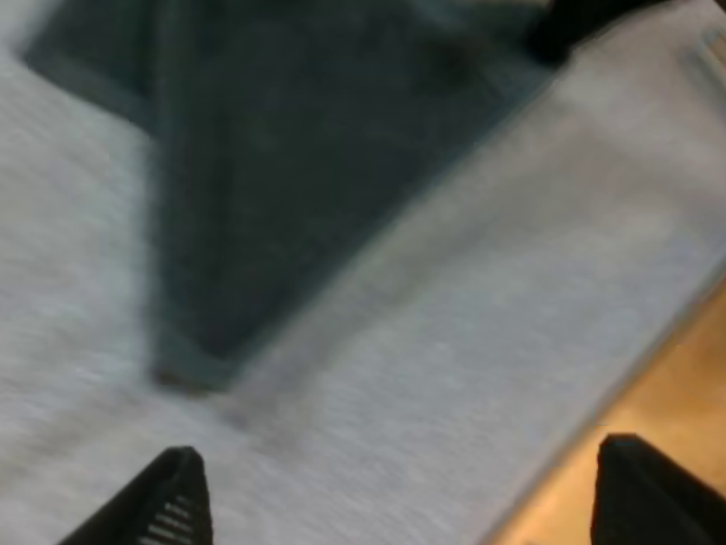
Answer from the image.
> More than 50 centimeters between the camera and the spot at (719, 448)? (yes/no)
No
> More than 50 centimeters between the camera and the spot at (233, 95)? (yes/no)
No
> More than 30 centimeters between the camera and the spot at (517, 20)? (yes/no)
Yes
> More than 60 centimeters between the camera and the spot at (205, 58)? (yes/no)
No
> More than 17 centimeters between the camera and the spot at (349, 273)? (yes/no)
Yes
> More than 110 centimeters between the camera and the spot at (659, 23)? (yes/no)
No
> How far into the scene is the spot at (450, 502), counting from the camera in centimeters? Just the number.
33.2
